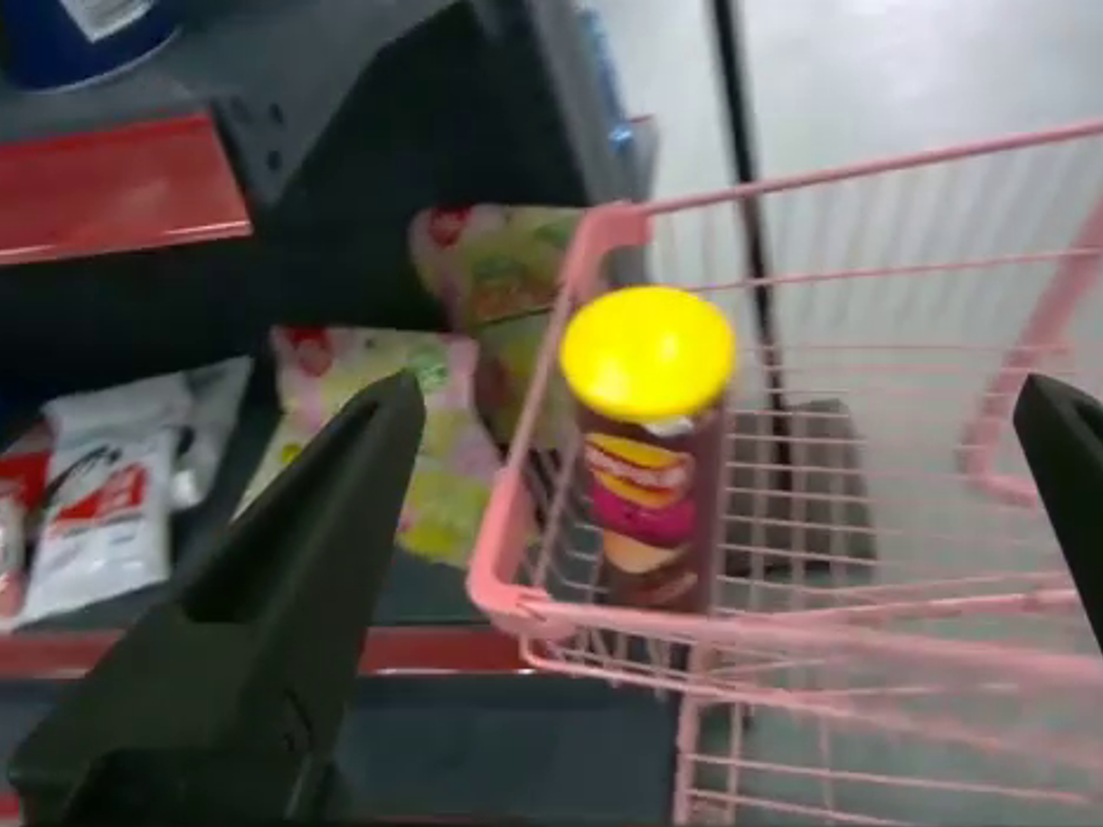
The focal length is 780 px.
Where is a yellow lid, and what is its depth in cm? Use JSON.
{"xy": [646, 345], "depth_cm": 29.3}
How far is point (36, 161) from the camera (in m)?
0.267
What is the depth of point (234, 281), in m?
0.718
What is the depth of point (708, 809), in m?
0.839
